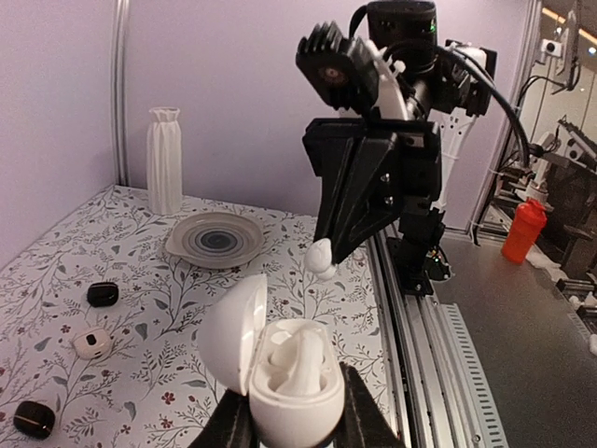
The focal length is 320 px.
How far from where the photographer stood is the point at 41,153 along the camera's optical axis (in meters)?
0.509

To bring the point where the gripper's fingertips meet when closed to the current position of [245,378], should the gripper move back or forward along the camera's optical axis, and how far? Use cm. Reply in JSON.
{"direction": "back", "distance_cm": 2.0}

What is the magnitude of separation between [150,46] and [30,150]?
1.307 ft

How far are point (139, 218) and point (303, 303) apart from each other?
425mm

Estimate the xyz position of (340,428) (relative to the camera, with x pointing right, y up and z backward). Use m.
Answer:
(0.012, -0.055, -0.071)

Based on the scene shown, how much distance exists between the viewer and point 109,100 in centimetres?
71.4

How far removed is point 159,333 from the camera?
0.408 meters

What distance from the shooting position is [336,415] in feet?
0.218

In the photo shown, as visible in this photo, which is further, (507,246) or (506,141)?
(507,246)

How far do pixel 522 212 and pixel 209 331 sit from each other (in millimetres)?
852

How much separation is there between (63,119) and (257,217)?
1.701ft

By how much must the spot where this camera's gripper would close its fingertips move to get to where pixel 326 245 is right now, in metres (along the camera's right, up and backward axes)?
(0.017, 0.037, -0.087)

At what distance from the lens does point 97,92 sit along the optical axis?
65.6 centimetres

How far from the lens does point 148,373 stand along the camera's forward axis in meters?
0.346

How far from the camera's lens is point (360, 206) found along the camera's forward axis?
0.188m

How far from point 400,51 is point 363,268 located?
47.5 centimetres

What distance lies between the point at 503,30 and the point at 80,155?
1.081 meters

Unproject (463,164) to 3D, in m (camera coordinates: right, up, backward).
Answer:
(0.438, 0.143, -0.746)

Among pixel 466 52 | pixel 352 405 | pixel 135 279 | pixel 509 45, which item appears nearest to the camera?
pixel 352 405

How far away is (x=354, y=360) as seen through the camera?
16.45 inches

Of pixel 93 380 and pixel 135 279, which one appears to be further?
pixel 135 279

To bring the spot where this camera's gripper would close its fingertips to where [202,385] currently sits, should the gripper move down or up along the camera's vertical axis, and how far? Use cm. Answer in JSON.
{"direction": "down", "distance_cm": 15.5}

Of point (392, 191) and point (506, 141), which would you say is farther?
point (506, 141)

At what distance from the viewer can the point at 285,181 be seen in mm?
811

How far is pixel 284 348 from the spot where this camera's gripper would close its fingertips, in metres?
0.018

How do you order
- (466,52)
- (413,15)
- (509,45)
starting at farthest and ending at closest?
(509,45)
(466,52)
(413,15)

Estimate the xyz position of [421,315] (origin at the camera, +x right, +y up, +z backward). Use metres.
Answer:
(0.221, -0.170, -0.515)
